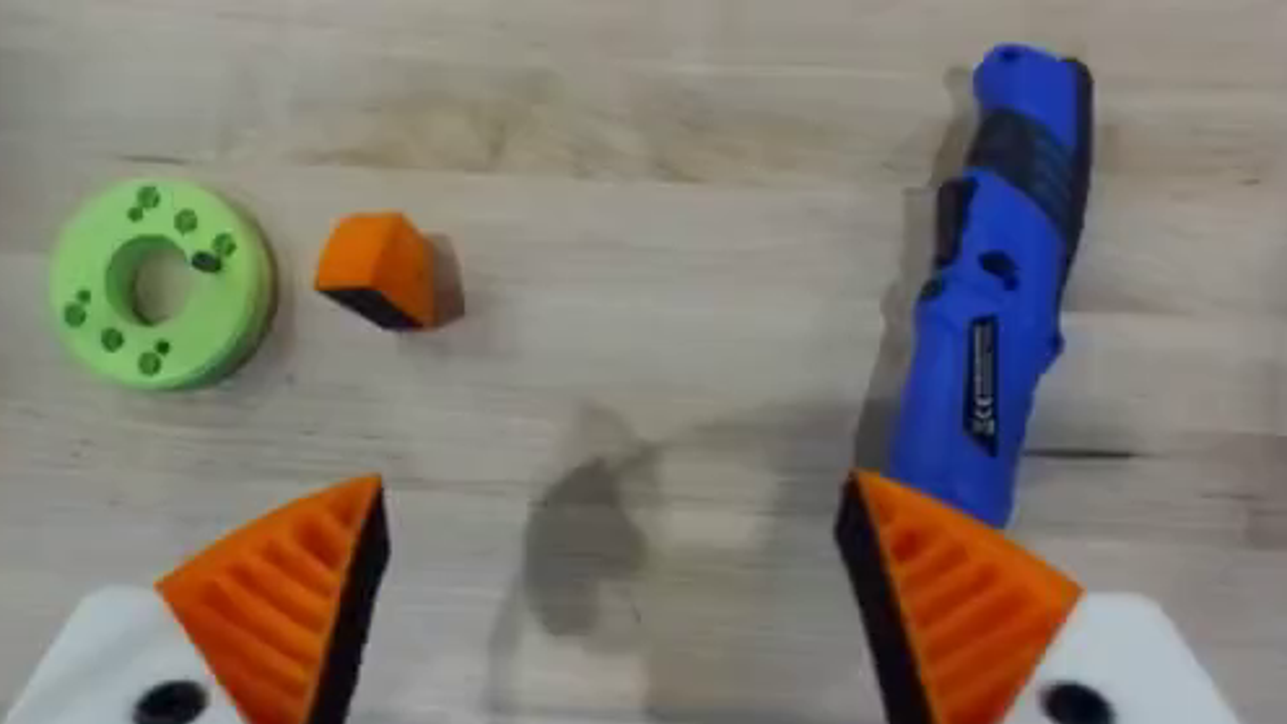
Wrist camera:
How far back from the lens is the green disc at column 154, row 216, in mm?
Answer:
390mm.
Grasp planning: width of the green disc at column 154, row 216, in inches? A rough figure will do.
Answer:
4in.
